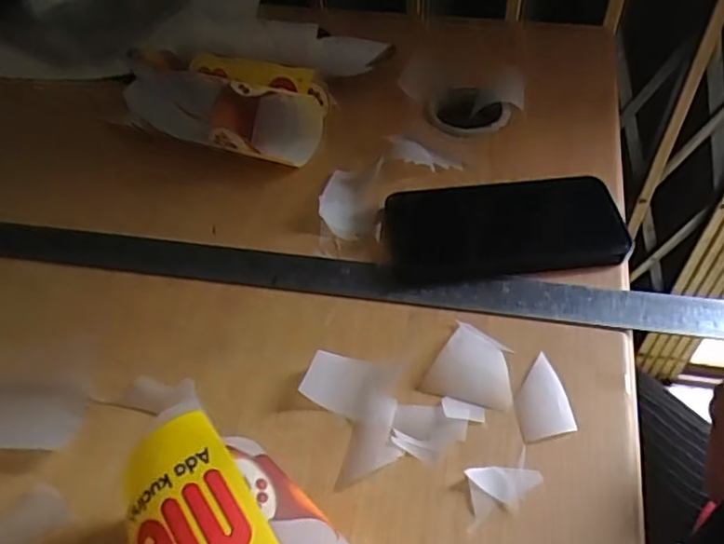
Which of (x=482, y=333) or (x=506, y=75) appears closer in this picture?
(x=482, y=333)

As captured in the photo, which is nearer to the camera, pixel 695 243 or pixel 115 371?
pixel 115 371

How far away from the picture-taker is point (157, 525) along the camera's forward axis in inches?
10.63

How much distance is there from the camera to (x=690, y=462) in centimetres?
51.5

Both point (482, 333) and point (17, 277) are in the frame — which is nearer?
point (482, 333)

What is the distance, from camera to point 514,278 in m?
0.404

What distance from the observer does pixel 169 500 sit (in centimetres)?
27.5

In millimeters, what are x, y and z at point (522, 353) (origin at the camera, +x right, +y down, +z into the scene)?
(94, 48, 371)

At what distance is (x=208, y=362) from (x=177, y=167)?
0.175m

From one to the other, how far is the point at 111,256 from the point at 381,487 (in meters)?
0.242

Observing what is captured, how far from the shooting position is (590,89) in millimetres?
643

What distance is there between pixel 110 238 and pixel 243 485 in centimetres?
23.4

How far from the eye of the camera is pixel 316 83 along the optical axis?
1.596 feet

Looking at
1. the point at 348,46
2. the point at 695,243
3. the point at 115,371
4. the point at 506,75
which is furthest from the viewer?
the point at 695,243

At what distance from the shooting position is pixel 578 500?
31.4cm

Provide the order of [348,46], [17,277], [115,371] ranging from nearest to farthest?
1. [115,371]
2. [17,277]
3. [348,46]

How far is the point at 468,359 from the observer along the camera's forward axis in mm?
367

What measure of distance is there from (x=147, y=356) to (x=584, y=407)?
0.257 m

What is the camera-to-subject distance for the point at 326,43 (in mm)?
520

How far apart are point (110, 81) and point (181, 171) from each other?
14.2 centimetres

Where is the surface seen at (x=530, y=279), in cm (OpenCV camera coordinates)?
(10.8, 0.5, 40.3)

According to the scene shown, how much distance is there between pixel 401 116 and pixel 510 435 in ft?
0.907

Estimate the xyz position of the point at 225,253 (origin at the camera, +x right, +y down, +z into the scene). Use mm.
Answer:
(-93, -12, 429)
